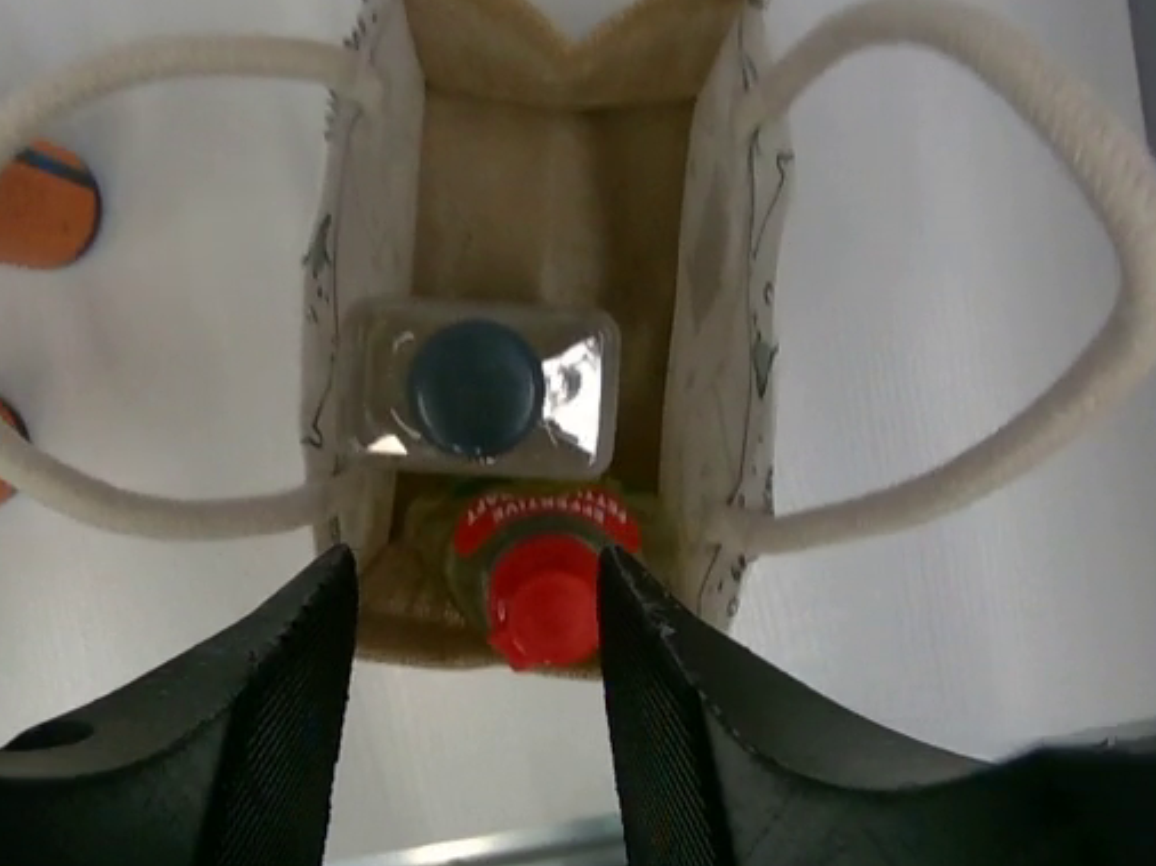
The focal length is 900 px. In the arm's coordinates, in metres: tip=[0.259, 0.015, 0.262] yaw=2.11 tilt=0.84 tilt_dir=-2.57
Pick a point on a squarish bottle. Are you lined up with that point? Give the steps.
Squarish bottle: at (480, 382)
Where the gripper would land, going straight down: (489, 491)
Gap right in the image ≈ -0.001 m
Gap up in the image ≈ 0.029 m
Image right, in the arm's axes = (cos(yaw), sin(yaw)) = (cos(2.11), sin(2.11)) = (-0.513, 0.858)
Image up, in the arm's axes = (-sin(yaw), cos(yaw)) = (-0.858, -0.513)
Move = gap right * image right + gap up * image up = -0.001 * (-0.513, 0.858) + 0.029 * (-0.858, -0.513) = (-0.024, -0.016) m
New position = tip + move = (0.259, 0.015) + (-0.024, -0.016) = (0.235, -0.001) m
Length of the move = sqrt((-0.024)^2 + (-0.016)^2) = 0.029 m
Lined up (within 0.02 m)? 0.029 >= 0.02, so no
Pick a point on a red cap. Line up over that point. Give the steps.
Red cap: at (542, 604)
Where the gripper would land, going straight down: (489, 491)
Gap right in the image ≈ 0.014 m
Gap up in the image ≈ -0.021 m
Image right, in the arm's axes = (cos(yaw), sin(yaw)) = (cos(2.11), sin(2.11)) = (-0.513, 0.858)
Image up, in the arm's axes = (-sin(yaw), cos(yaw)) = (-0.858, -0.513)
Move = gap right * image right + gap up * image up = 0.014 * (-0.513, 0.858) + (-0.021) * (-0.858, -0.513) = (0.011, 0.023) m
New position = tip + move = (0.259, 0.015) + (0.011, 0.023) = (0.270, 0.038) m
Length of the move = sqrt(0.011^2 + 0.023^2) = 0.025 m
Lined up to begin with (within 0.02 m)? 0.025 >= 0.02, so no
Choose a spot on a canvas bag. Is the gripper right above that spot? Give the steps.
Canvas bag: at (542, 129)
Where the gripper would land, going straight down: (489, 491)
Gap right in the image ≈ 0.018 m
Gap up in the image ≈ 0.141 m
Image right, in the arm's axes = (cos(yaw), sin(yaw)) = (cos(2.11), sin(2.11)) = (-0.513, 0.858)
Image up, in the arm's axes = (-sin(yaw), cos(yaw)) = (-0.858, -0.513)
Move = gap right * image right + gap up * image up = 0.018 * (-0.513, 0.858) + 0.141 * (-0.858, -0.513) = (-0.130, -0.057) m
New position = tip + move = (0.259, 0.015) + (-0.130, -0.057) = (0.129, -0.042) m
Length of the move = sqrt((-0.130)^2 + (-0.057)^2) = 0.142 m
Lined up (within 0.02 m)? 0.142 >= 0.02, so no
